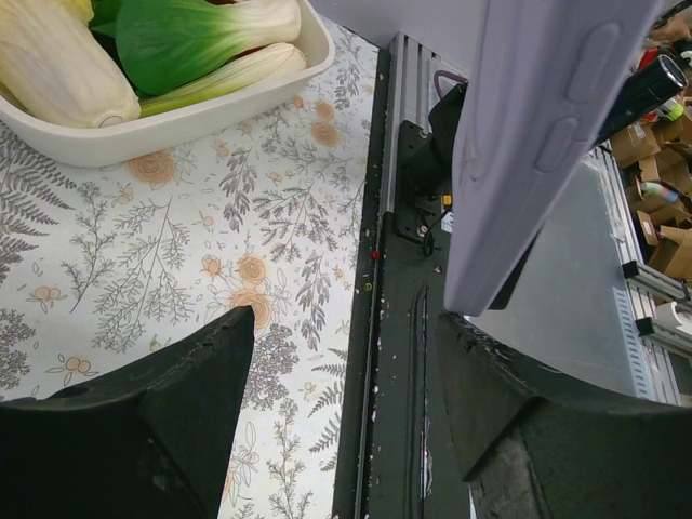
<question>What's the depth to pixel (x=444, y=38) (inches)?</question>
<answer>~28.9 in</answer>
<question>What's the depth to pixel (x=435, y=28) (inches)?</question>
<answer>~28.4 in</answer>
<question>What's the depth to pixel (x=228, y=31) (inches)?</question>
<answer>~16.9 in</answer>
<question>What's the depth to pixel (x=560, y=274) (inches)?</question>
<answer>~26.2 in</answer>
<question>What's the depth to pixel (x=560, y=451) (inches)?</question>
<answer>~2.5 in</answer>
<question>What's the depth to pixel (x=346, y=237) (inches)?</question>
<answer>~19.4 in</answer>
